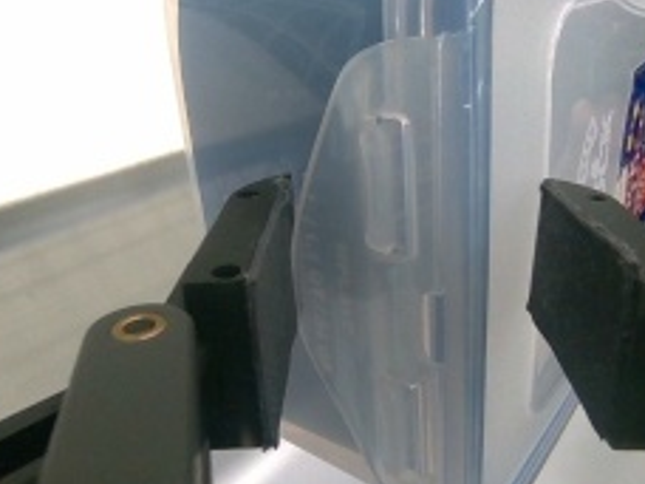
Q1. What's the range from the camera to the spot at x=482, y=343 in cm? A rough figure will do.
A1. 12 cm

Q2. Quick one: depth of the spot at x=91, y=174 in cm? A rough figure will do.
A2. 41 cm

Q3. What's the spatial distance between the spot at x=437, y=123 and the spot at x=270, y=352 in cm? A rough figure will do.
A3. 5 cm

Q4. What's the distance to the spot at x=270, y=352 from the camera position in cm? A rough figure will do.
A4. 9 cm

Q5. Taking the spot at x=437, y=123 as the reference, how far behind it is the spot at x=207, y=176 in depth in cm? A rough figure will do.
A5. 7 cm

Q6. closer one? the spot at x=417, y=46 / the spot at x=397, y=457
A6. the spot at x=417, y=46

